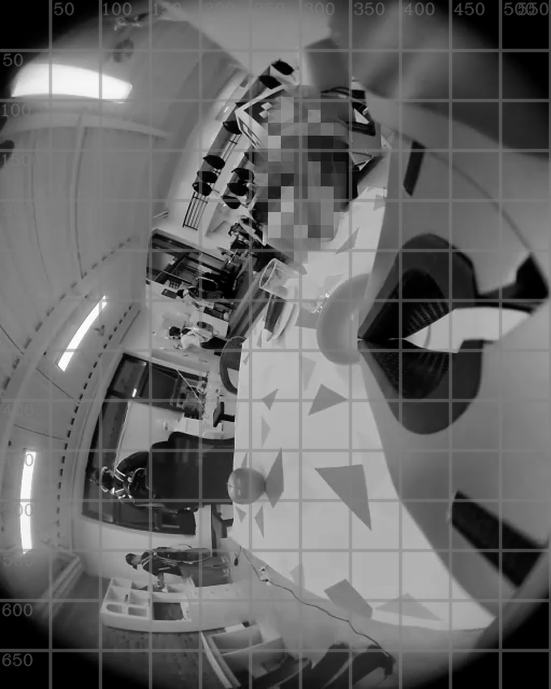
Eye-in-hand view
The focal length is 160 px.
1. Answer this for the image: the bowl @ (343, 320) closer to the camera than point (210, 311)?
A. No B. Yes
B. Yes
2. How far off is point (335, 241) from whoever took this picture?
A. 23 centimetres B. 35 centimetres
B. 35 centimetres
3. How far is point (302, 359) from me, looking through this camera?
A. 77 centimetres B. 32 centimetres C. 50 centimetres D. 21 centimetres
B. 32 centimetres
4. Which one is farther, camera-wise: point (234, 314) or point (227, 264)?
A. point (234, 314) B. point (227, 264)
B. point (227, 264)
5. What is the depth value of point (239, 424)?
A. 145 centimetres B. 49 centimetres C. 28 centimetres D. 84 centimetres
B. 49 centimetres
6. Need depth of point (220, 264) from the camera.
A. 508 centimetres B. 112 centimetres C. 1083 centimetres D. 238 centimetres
A. 508 centimetres
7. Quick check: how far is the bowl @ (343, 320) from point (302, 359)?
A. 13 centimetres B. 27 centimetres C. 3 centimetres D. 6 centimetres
A. 13 centimetres
